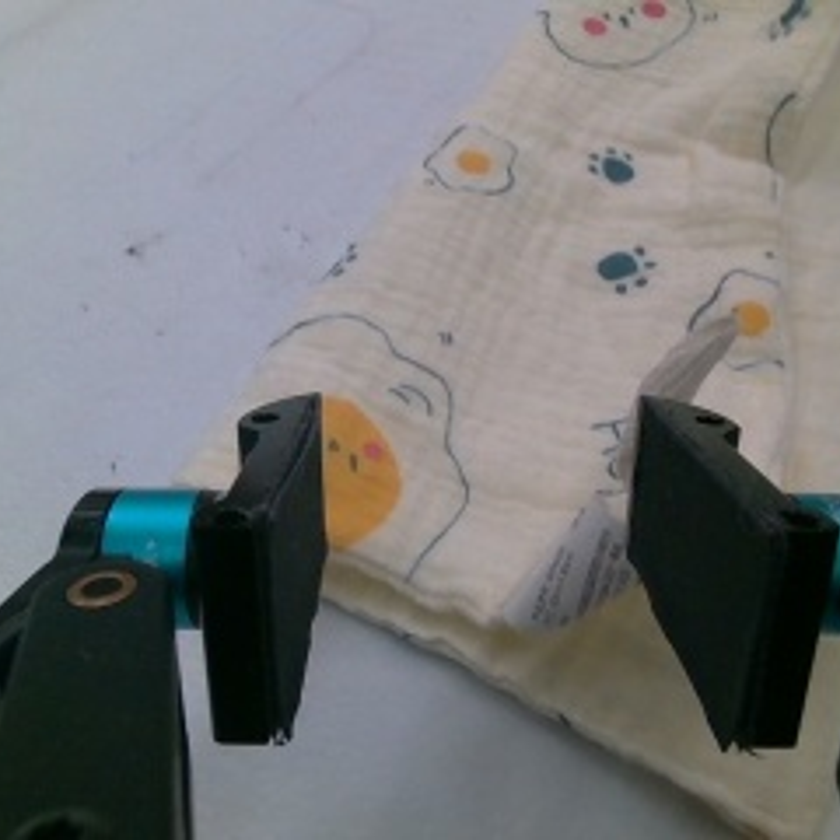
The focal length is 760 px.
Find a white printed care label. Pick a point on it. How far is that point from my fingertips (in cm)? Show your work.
Where the fingertips would meet: at (471, 470), depth ≈ 11.4 cm
White printed care label: at (582, 572), depth ≈ 13.7 cm
Forward = object depth − fingertip depth = 13.7 − 11.4 = 2.3 cm
Right of the fingertips ≈ 2.2 cm
Down from the fingertips ≈ 2.0 cm
Straight-line distance = √(forward² + right² + down²) = √(2.3² + 2.2² + 2.0²) = 3.8 cm
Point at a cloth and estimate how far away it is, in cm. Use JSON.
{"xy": [600, 222], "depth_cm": 21.7}
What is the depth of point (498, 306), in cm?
20.0
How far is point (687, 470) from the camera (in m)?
0.090
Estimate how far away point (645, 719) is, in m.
0.144
